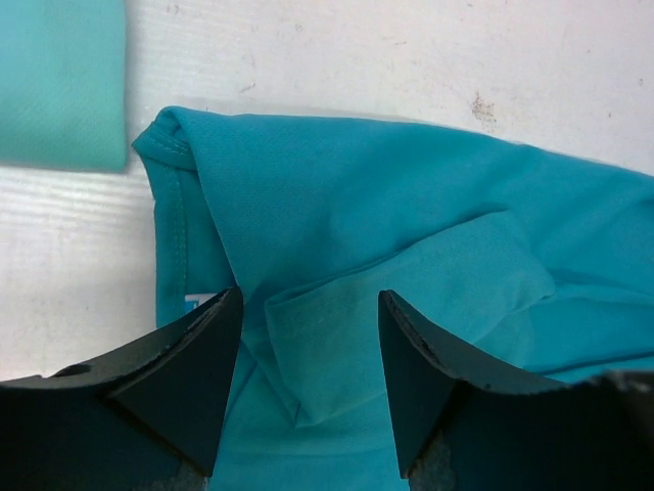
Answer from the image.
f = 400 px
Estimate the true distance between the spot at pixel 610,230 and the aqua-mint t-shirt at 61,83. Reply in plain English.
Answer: Straight-line distance, the spot at pixel 610,230 to the aqua-mint t-shirt at 61,83: 0.306 metres.
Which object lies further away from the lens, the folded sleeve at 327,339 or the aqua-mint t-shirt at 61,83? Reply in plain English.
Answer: When the folded sleeve at 327,339 and the aqua-mint t-shirt at 61,83 are compared by camera distance, the farther is the folded sleeve.
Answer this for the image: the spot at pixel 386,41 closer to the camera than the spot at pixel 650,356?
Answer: yep
